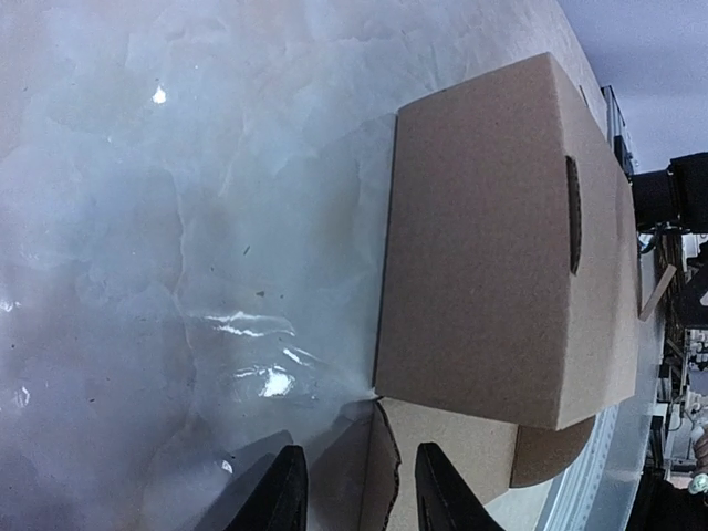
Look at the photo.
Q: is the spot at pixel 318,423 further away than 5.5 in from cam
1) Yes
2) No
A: 2)
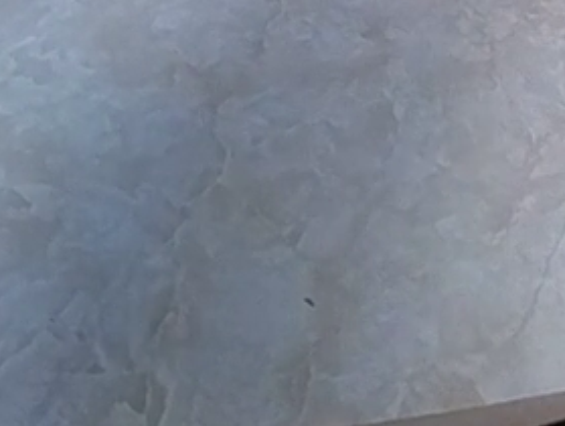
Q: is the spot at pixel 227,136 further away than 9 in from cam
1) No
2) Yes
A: 2)
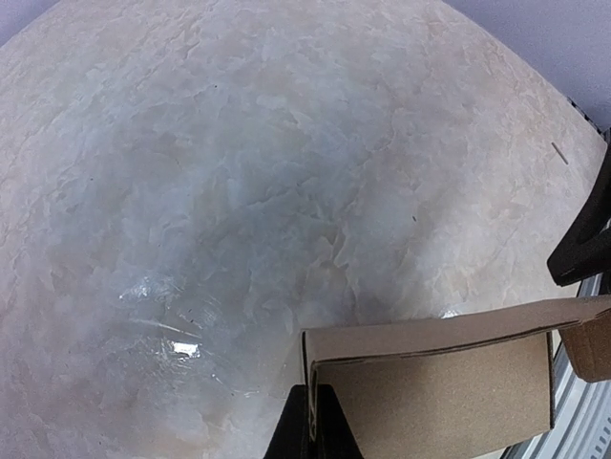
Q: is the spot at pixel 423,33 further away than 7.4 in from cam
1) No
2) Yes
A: 2)
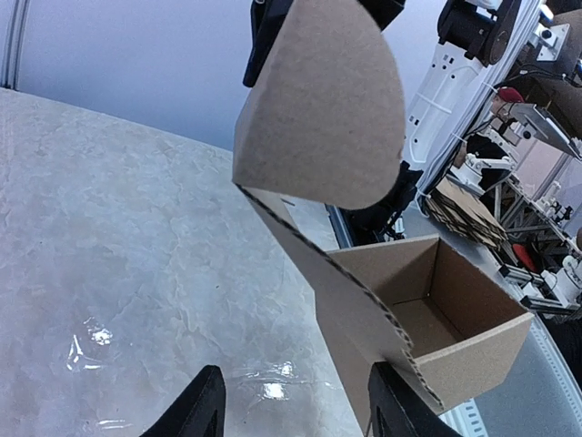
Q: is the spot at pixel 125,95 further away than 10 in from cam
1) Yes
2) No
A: 1)
